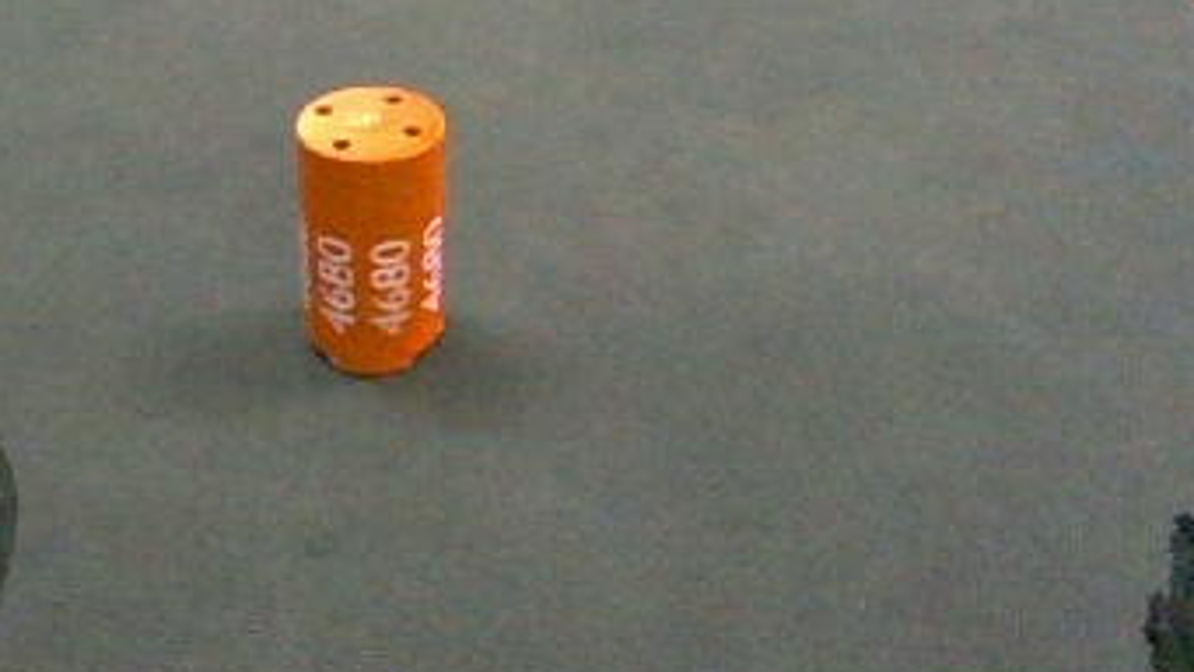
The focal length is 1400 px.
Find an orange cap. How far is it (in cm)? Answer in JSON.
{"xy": [372, 225], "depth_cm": 40.2}
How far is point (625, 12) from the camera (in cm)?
67.0
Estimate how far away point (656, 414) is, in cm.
41.5
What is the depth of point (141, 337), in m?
0.44
